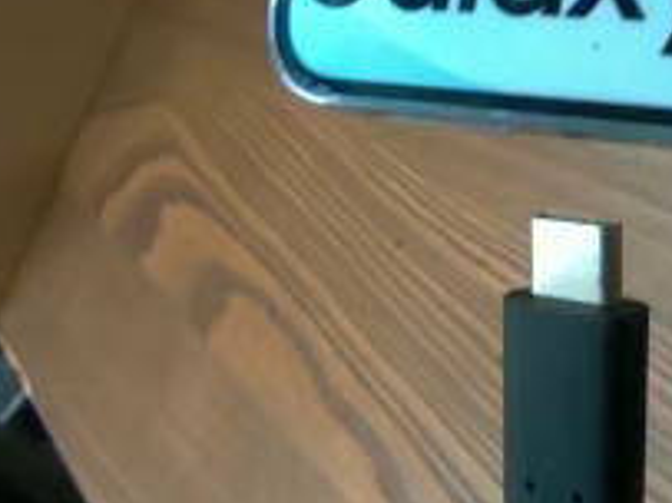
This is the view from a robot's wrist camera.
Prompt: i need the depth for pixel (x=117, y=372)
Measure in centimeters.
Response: 75.2 cm

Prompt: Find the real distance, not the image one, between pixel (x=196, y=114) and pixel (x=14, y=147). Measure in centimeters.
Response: 23.0 cm

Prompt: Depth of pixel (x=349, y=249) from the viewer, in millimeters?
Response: 568 mm

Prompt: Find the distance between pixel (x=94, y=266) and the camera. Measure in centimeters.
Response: 83.4 cm

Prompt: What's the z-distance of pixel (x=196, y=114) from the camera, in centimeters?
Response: 76.7 cm

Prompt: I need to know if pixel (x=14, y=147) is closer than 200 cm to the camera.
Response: Yes

